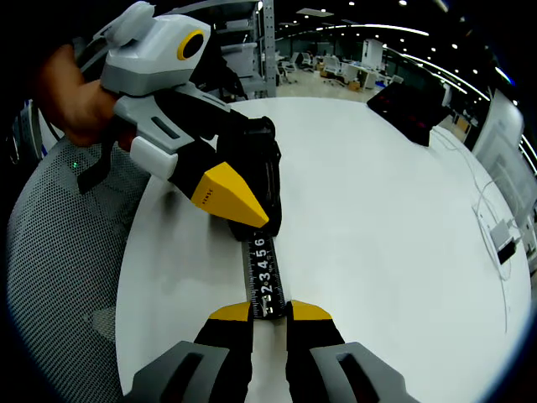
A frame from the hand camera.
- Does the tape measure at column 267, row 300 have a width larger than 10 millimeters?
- yep
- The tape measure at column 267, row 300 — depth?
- 4.2 inches
